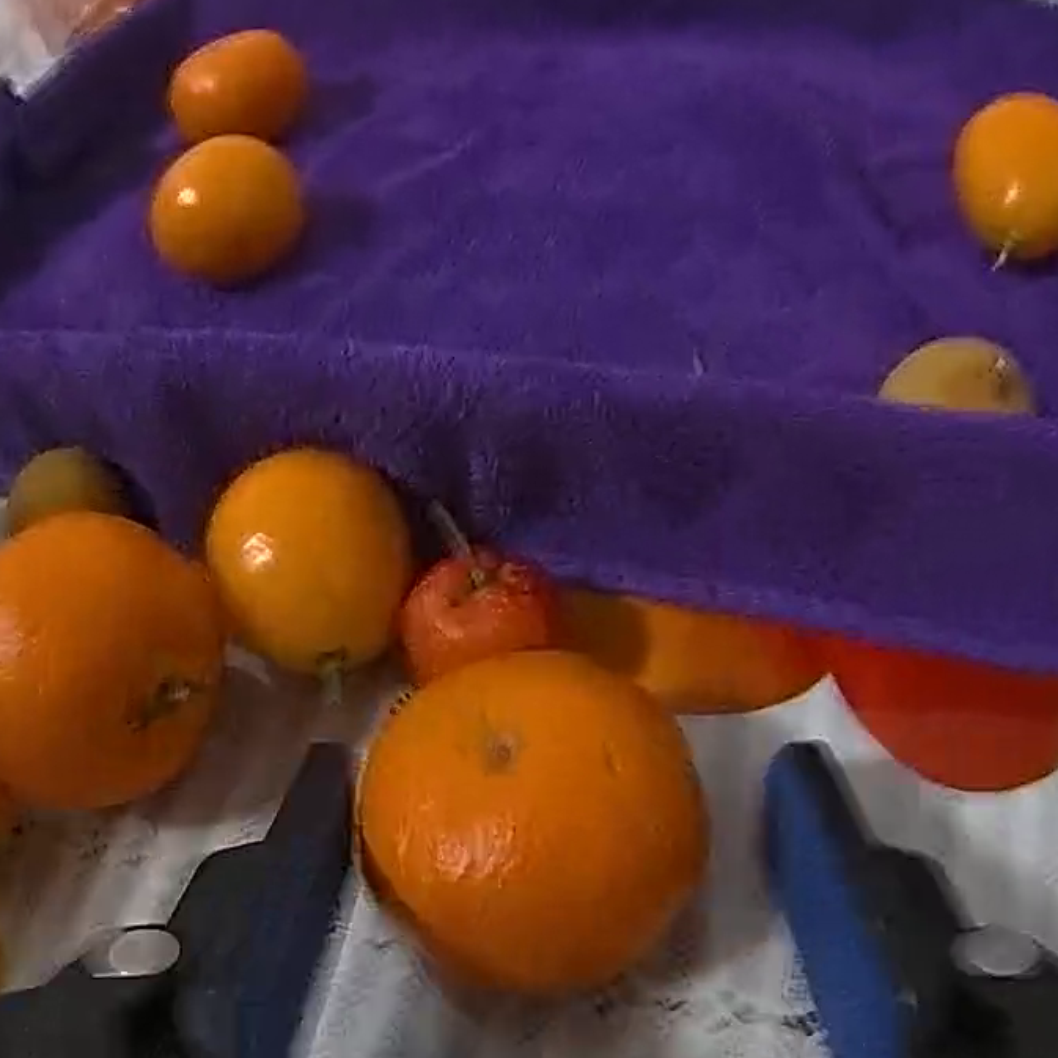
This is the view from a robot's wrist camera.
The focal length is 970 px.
For a robot that picked up the large orange at <532, 816>, which way would it carry it to reach the purple towel at <701, 269>, left or right in the frame?
right

From what you can see, is the large orange at <532, 816> narrow enough to fit between fingers opened to 10 cm?
Yes

Toward the purple towel at <701, 269> in the image: is the large orange at <532, 816> moved up or down?
up

